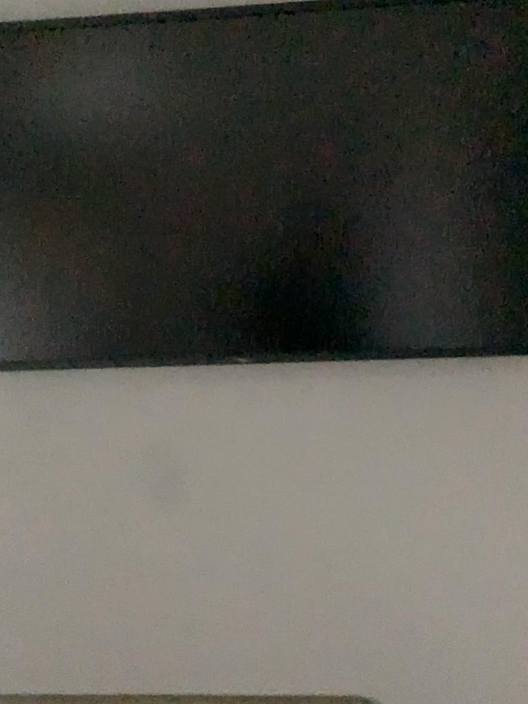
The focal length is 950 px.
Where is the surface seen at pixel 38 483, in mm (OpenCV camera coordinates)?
(-519, 305, 2170)

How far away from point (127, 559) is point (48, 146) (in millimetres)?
943

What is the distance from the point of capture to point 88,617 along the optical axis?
2.20 meters

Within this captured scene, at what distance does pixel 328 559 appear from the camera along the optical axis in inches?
83.9

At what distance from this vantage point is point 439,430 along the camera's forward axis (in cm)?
207

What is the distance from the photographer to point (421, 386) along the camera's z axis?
81.4 inches

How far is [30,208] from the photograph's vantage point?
2.01 meters

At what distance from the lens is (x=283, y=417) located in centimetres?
210

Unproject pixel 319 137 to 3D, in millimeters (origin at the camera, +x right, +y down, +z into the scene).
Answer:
(112, -436, 1930)

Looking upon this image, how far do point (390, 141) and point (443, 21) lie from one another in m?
0.25

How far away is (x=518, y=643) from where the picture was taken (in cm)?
212

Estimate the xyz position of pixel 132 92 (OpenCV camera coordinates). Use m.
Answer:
(-0.27, -0.54, 1.96)

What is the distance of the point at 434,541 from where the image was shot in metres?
2.10

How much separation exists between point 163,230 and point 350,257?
1.29ft

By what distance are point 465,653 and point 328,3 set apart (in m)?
1.43

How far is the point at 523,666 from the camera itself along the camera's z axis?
2119 mm

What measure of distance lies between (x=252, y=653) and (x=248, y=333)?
2.48 feet

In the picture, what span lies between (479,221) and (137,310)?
0.73 meters
